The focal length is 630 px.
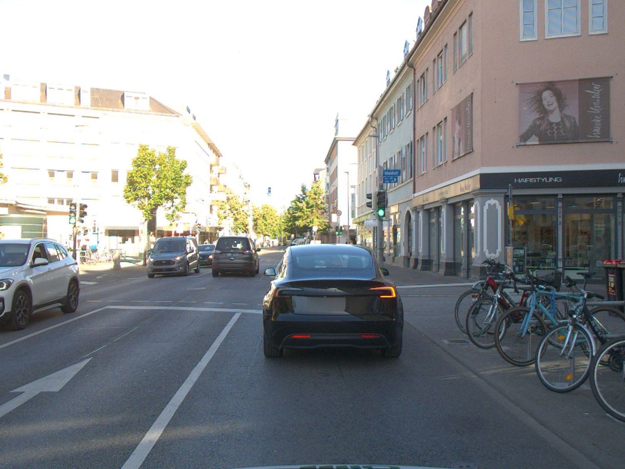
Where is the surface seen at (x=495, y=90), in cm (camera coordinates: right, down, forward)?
(657, -493, 2265)

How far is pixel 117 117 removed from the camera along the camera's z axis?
254 ft

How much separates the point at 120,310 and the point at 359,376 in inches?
322

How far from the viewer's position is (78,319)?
12520 mm

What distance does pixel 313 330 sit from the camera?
7435mm

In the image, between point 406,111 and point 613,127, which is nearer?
point 613,127

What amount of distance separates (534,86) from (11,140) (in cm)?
6550

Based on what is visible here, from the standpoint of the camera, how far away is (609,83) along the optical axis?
70.3ft

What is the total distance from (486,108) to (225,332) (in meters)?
15.6

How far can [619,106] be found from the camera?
69.9 feet

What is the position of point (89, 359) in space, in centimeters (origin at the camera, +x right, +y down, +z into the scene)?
(-287, 153, 815)

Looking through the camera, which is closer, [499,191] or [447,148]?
[499,191]

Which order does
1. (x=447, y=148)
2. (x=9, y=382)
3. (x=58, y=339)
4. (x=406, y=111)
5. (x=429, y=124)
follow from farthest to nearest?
(x=406, y=111)
(x=429, y=124)
(x=447, y=148)
(x=58, y=339)
(x=9, y=382)

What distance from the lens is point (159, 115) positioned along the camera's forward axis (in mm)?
79993

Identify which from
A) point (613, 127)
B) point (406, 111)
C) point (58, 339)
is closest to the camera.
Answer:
point (58, 339)

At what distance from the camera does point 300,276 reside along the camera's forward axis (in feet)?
24.2

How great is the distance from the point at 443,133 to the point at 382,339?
74.4 ft

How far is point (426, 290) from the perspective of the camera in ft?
64.3

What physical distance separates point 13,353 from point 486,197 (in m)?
17.5

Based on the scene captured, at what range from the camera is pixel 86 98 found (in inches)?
3140

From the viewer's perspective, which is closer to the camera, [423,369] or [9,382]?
[9,382]

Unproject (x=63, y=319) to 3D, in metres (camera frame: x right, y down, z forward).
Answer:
(-4.92, 1.61, 12.52)

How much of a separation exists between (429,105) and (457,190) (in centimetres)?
731
